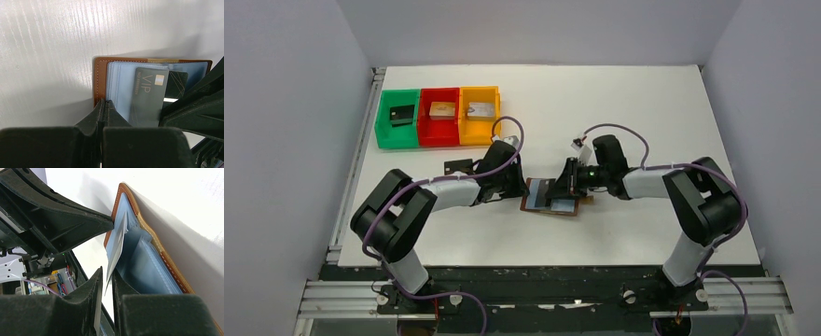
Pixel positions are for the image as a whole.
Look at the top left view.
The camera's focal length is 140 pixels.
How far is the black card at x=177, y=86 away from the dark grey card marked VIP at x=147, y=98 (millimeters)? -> Straight line: 36 millimetres.
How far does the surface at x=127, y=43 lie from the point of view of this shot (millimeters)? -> Depth: 150 millimetres.
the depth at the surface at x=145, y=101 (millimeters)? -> Around 151 millimetres.
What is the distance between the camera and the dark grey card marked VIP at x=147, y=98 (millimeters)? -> Looks like 150 millimetres.
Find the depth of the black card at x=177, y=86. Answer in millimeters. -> The camera is 148 millimetres from the black card at x=177, y=86.
